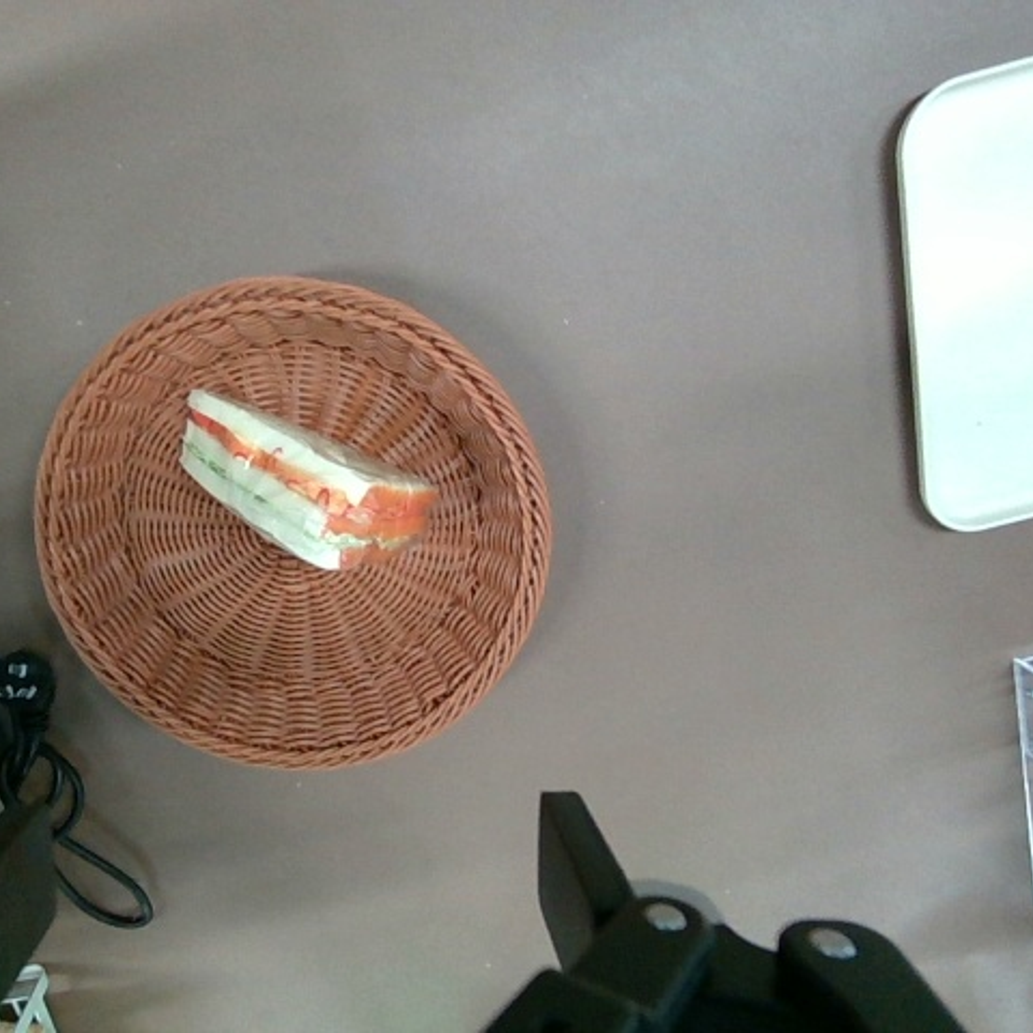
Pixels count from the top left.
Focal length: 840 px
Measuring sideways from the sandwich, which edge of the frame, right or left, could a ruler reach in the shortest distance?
Left

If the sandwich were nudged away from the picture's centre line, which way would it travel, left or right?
Left

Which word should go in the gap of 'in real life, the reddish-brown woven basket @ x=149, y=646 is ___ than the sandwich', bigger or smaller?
Bigger

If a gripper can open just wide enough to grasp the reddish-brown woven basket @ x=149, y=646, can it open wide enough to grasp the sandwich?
Yes

